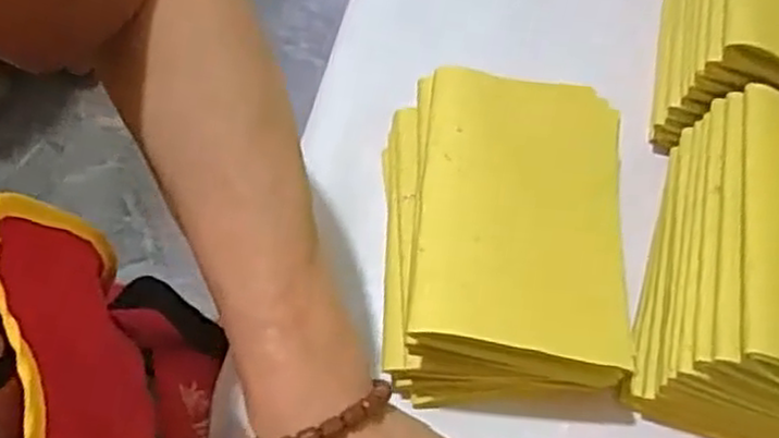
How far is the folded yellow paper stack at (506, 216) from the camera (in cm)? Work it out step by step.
Endpoints: (467, 67), (467, 402)
Physical size ≈ 17.9 cm
Apparent size = 402 - 67 = 335 px
Focal length ≈ 800 px
Distance = focal length × physical size / apparent size = 800 × 17.9 / 335 = 42.7 cm
